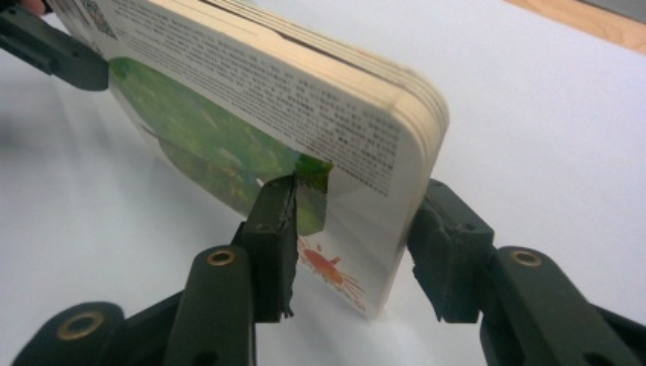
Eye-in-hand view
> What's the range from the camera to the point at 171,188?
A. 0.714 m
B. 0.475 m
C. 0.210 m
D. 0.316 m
C. 0.210 m
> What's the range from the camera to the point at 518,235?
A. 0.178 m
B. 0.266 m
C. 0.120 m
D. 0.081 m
A. 0.178 m
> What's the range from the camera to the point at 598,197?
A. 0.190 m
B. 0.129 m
A. 0.190 m
